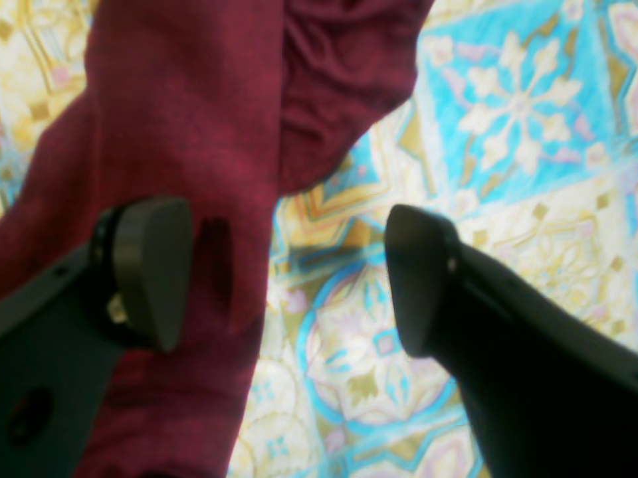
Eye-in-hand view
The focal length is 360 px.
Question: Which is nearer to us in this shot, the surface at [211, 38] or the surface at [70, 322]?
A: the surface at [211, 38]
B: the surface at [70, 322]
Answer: B

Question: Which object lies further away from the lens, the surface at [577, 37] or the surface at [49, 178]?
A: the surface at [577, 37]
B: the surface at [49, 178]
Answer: A

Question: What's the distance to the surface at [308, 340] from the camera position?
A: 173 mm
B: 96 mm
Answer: A

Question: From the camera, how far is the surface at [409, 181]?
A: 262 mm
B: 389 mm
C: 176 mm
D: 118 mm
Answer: C

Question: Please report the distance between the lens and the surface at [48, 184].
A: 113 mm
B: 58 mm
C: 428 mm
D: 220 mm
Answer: A

